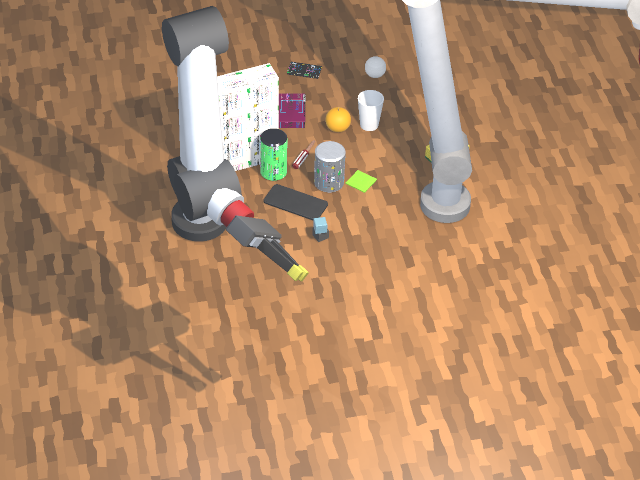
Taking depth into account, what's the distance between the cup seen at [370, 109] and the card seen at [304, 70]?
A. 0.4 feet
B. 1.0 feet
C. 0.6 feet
B
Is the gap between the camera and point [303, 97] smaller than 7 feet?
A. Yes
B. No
B
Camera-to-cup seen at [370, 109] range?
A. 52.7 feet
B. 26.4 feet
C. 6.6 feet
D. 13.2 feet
D
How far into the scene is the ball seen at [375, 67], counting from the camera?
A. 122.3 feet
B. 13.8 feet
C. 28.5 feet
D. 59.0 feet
B
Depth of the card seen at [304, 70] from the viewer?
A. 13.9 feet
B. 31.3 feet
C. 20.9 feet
A
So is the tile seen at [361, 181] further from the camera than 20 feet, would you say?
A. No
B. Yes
A
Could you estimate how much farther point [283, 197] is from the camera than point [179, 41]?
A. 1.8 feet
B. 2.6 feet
A
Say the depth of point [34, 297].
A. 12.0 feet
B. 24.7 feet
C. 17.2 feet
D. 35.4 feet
A
